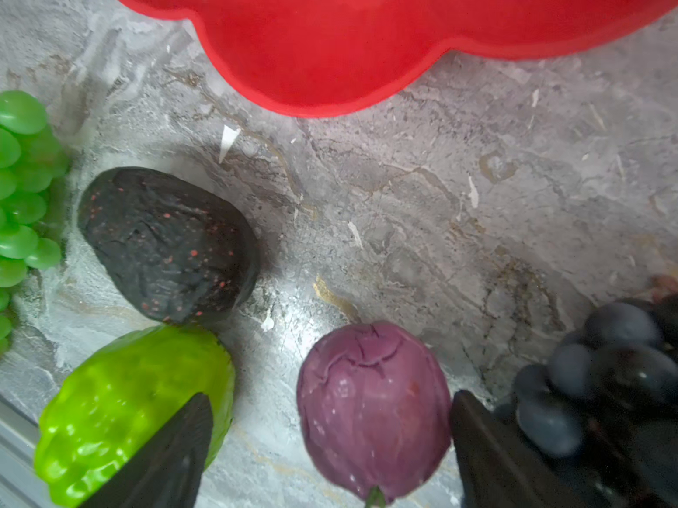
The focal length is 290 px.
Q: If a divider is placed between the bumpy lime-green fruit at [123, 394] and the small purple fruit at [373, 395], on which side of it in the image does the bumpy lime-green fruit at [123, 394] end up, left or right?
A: Left.
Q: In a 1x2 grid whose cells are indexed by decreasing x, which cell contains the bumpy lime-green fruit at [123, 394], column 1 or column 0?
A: Column 1.
